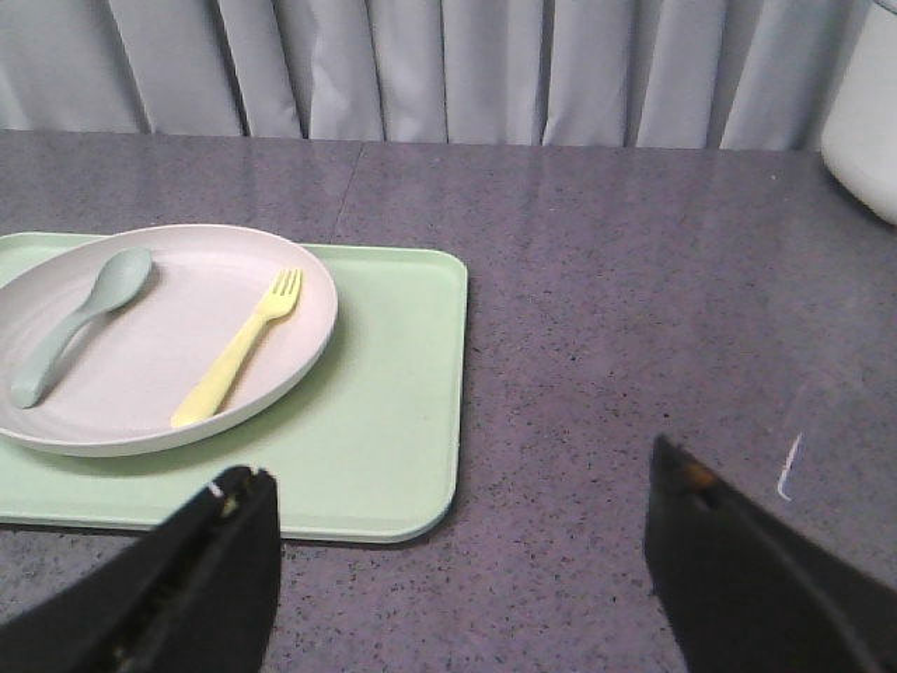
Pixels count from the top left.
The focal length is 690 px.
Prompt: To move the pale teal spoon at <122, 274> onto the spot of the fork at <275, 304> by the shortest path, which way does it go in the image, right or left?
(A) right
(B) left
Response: (A)

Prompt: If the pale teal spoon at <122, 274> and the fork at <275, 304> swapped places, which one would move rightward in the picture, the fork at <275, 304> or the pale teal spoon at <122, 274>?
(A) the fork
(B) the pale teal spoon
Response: (B)

